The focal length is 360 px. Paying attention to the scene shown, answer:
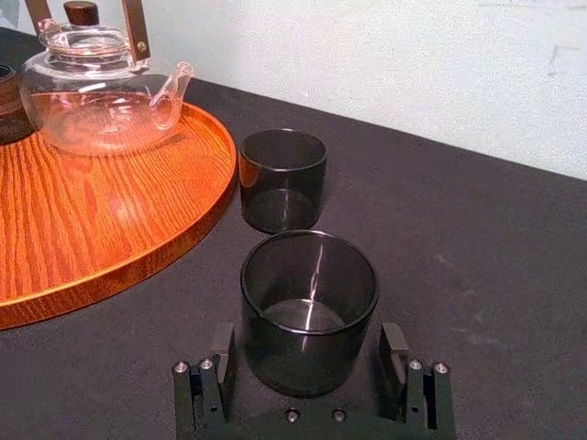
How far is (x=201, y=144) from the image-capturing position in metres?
0.377

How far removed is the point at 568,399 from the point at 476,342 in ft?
0.160

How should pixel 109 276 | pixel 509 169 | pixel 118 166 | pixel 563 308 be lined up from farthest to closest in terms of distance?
pixel 509 169, pixel 118 166, pixel 563 308, pixel 109 276

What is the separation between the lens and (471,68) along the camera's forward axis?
0.378m

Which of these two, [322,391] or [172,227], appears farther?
[172,227]

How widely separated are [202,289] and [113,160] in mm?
188

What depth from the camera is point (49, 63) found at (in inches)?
12.27

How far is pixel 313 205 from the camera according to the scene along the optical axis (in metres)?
0.273

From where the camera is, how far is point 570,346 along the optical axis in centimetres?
21.4

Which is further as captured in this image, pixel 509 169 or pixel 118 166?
pixel 509 169

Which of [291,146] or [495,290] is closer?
[495,290]

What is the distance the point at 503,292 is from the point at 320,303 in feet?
0.420

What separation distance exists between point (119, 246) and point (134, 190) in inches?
2.83

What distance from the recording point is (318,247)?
0.671ft

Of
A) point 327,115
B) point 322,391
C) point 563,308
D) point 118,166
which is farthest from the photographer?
point 327,115

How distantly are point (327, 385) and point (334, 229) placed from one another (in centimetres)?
13.4

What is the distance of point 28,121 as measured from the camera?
0.362 m

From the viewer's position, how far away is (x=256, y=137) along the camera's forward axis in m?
0.285

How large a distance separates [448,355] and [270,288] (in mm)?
109

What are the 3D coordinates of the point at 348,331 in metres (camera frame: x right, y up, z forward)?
(0.023, -0.046, 0.157)

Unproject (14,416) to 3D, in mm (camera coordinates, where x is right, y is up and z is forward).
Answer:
(-131, -89, 167)

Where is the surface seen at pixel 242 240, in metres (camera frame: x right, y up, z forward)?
(-0.040, -0.011, 0.271)

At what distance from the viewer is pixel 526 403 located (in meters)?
0.185
